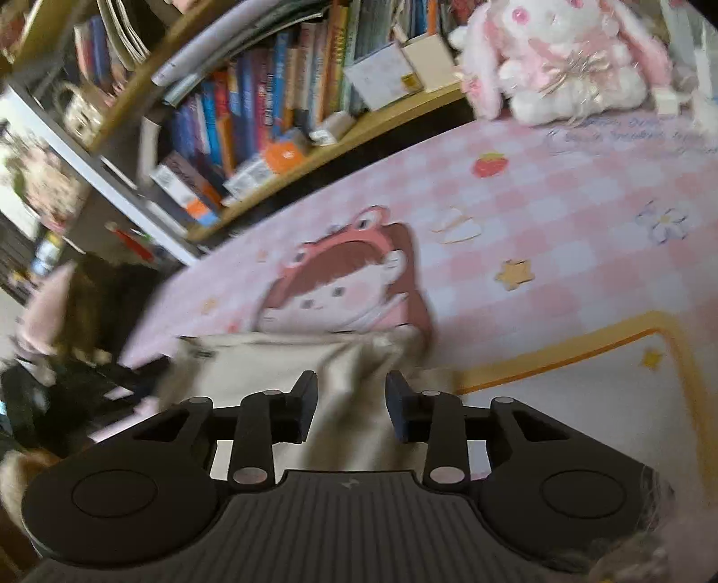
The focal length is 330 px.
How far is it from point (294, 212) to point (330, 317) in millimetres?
237

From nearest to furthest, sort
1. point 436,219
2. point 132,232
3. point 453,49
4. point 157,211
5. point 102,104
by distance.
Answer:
point 436,219
point 453,49
point 102,104
point 157,211
point 132,232

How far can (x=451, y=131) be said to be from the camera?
1.179 ft

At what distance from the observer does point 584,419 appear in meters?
0.131

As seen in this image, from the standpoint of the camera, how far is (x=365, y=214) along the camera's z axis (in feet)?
1.166

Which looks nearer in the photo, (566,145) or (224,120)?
(566,145)

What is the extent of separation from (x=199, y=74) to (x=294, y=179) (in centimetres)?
23.2

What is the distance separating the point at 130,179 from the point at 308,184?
1.237 ft

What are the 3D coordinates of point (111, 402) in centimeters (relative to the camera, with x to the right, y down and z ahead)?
(-20.0, 8.8, 22.3)

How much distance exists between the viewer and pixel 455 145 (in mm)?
336

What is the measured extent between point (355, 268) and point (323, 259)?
53 millimetres

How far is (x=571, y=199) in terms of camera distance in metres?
0.207

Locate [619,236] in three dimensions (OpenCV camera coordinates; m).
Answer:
(0.183, -0.042, 0.167)

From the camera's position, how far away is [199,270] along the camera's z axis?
0.583 metres

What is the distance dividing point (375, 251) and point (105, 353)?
63.7 cm

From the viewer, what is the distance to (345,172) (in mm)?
472

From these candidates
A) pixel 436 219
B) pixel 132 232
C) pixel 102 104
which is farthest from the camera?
pixel 132 232

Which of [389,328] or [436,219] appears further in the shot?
[436,219]

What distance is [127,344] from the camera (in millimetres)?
628

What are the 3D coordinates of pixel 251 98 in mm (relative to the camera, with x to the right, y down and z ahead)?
(-149, -311, 441)

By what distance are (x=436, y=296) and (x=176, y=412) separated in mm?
196

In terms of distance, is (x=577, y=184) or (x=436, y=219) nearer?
(x=577, y=184)

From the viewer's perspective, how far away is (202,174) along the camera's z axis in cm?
55.7
